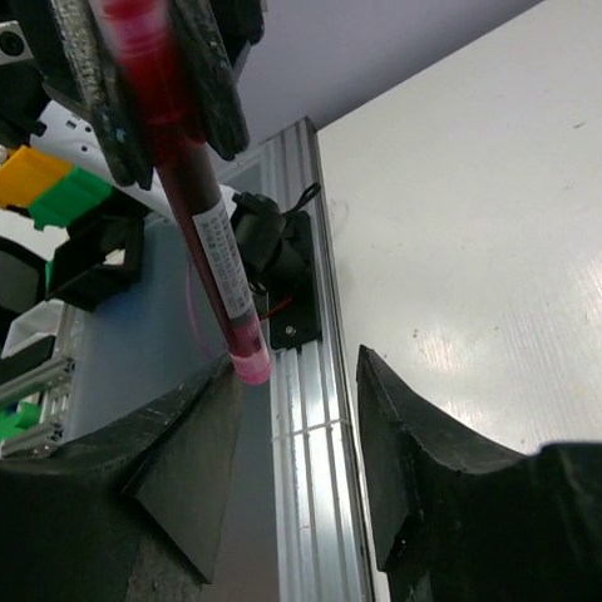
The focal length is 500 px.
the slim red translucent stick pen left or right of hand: left
